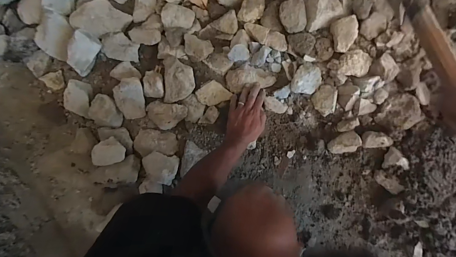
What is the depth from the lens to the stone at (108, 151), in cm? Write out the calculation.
Opposite edges: (91, 151), (126, 150)
True size across the view ≈ 9.2 cm
Size in pixels = √((126 - 91)² + (151 - 150)²) = 35 px
Focal length ≈ 240 px
Distance = focal length × true size / size in pixels = 240 × 9.2 / 35 = 63.1 cm
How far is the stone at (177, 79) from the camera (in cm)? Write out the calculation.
Opposite edges: (173, 56), (173, 102)
True size across the view ≈ 12.4 cm
Size in pixels = 102 - 56 = 46 px
Distance = focal length × true size / size in pixels = 240 × 12.4 / 46 = 64.7 cm
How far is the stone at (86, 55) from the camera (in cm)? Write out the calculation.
Opposite edges: (90, 33), (74, 70)
True size across the view ≈ 10.9 cm
Size in pixels = √((90 - 74)² + (70 - 33)²) = 40 px
Distance = focal length × true size / size in pixels = 240 × 10.9 / 40 = 65.4 cm
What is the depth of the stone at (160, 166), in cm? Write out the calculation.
Opposite edges: (141, 161), (177, 169)
True size across the view ≈ 10.0 cm
Size in pixels = √((177 - 141)² + (169 - 161)²) = 37 px
Distance = focal length × true size / size in pixels = 240 × 10.0 / 37 = 64.9 cm
